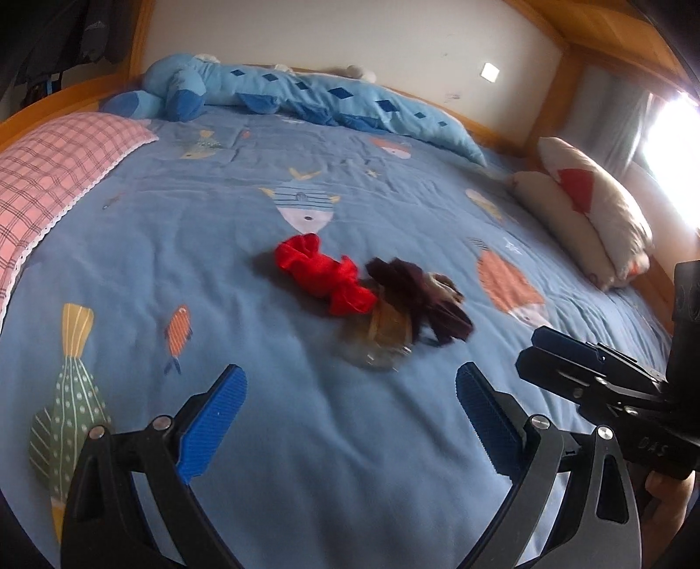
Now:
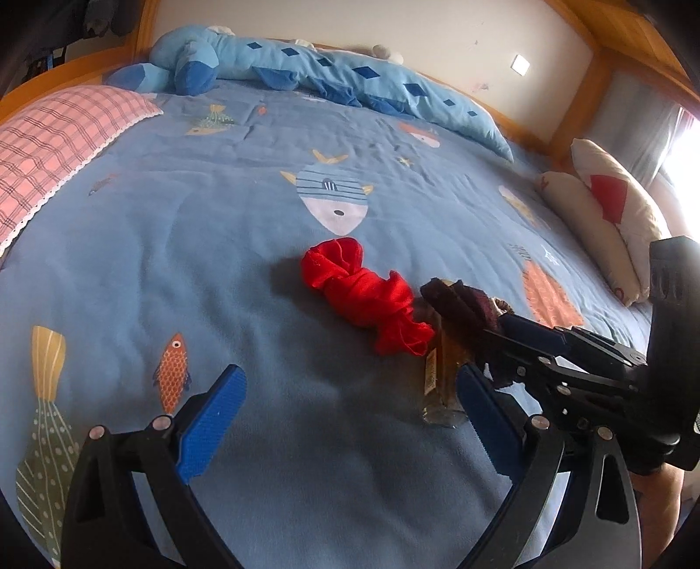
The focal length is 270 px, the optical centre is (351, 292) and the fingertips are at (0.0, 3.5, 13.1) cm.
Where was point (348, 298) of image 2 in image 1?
[308, 274]
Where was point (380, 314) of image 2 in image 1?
[332, 284]
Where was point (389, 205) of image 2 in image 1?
[352, 210]
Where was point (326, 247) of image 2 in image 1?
[293, 240]
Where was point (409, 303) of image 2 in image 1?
[353, 275]
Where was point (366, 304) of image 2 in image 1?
[322, 278]
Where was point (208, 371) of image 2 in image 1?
[205, 328]
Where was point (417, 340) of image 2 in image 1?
[360, 301]
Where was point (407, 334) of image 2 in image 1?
[352, 297]
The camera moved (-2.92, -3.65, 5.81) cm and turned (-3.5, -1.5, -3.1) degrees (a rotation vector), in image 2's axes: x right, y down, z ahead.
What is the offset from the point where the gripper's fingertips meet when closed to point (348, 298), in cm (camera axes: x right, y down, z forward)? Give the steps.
In image 1: (308, 274)
Lens distortion: small
Corrected for the turn = (308, 274) rotated by (3.5, 1.5, 3.1) degrees = (316, 255)
Parallax in y = 255 - 298 = -43 px
Pixels from centre = 255 - 292 = -37 px
Depth = (focal length * move down - pixels from centre * move ahead) / parallax = (270 * (-3.65) - (-37) * 5.81) / (-43) = (-985.5 - (-214.97)) / (-43) = -770.53 / (-43) = 17.9 cm
Right of the camera = (x - centre x) * depth / focal length = (348 - 351) * 17.9 / 270 = -0.2 cm
Down from the camera = (y - centre y) * depth / focal length = (298 - 292) * 17.9 / 270 = 0.4 cm
From the fingertips = (right, down, depth) - fingertips = (-0.2, 0.4, 17.9) - (0.0, 3.5, 13.1) = (-0.2, -3.1, 4.8) cm
Between the fingers? no
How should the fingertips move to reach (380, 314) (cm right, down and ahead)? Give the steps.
In image 1: (332, 284)
Lens distortion: small
Corrected for the turn = (332, 284) rotated by (3.5, 1.5, 3.1) degrees = (340, 267)
Parallax in y = 267 - 314 = -47 px
Pixels from centre = 267 - 292 = -25 px
Depth = (focal length * move down - pixels from centre * move ahead) / parallax = (270 * (-3.65) - (-25) * 5.81) / (-47) = (-985.5 - (-145.25)) / (-47) = -840.25 / (-47) = 17.9 cm
Right of the camera = (x - centre x) * depth / focal length = (380 - 351) * 17.9 / 270 = 1.9 cm
Down from the camera = (y - centre y) * depth / focal length = (314 - 292) * 17.9 / 270 = 1.5 cm
From the fingertips = (right, down, depth) - fingertips = (1.9, 1.5, 17.9) - (0.0, 3.5, 13.1) = (1.9, -2.0, 4.8) cm
Between the fingers? no
